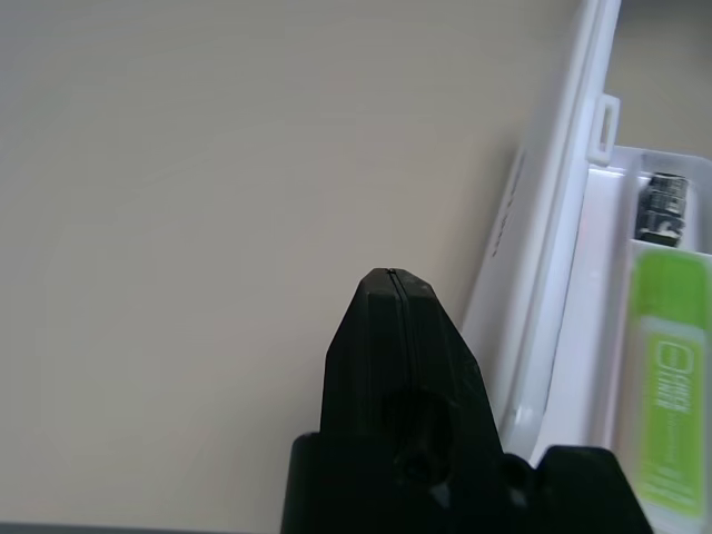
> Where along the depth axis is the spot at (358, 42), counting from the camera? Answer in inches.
Close to 13.4 in.
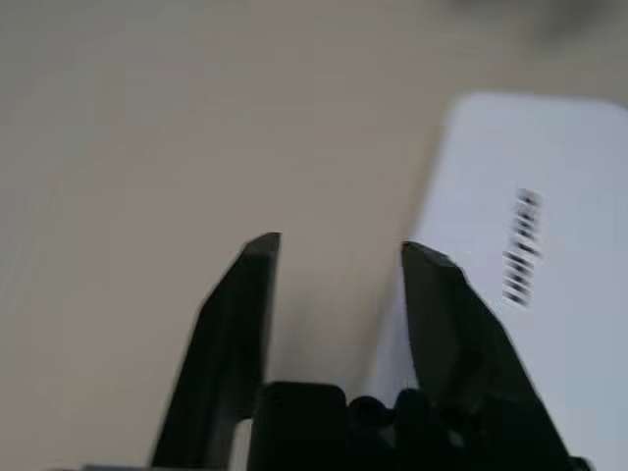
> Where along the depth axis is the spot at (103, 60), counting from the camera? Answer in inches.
Close to 14.8 in.
